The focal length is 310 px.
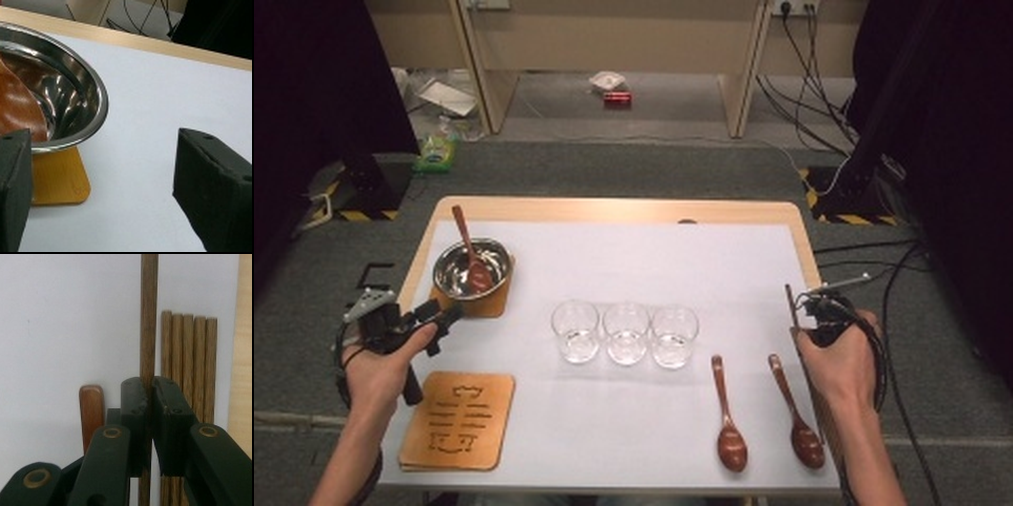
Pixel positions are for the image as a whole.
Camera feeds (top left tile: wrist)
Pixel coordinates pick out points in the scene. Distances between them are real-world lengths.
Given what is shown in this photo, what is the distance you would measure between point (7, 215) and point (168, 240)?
176 millimetres

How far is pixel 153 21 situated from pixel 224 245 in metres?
2.611

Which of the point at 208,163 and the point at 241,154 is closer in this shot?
the point at 208,163

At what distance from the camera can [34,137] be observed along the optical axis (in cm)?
20.9

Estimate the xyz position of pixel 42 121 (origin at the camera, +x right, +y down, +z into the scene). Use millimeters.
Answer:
(-62, -3, 220)

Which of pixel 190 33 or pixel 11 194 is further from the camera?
pixel 190 33

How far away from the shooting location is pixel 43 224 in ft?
0.613

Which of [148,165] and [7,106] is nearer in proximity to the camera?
[7,106]

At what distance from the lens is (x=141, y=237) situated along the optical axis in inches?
8.45

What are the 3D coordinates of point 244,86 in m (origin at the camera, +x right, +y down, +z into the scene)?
(0.176, -0.060, 0.500)

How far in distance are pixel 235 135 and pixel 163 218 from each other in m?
0.180

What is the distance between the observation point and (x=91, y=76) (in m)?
0.237

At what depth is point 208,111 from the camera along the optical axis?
0.391 m

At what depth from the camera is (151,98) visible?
0.355 meters

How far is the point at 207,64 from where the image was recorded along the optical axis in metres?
0.500

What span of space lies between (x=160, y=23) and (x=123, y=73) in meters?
2.317

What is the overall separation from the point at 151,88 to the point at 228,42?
141.2 cm

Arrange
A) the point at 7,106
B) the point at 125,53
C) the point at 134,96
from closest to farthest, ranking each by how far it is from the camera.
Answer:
1. the point at 7,106
2. the point at 134,96
3. the point at 125,53

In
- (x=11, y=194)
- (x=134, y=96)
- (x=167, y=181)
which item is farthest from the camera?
(x=134, y=96)

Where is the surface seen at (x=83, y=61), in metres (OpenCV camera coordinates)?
(-0.035, -0.052, 0.248)

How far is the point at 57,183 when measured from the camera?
0.210 meters

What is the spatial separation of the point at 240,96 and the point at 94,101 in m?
0.305

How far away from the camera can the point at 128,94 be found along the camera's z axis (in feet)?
1.118
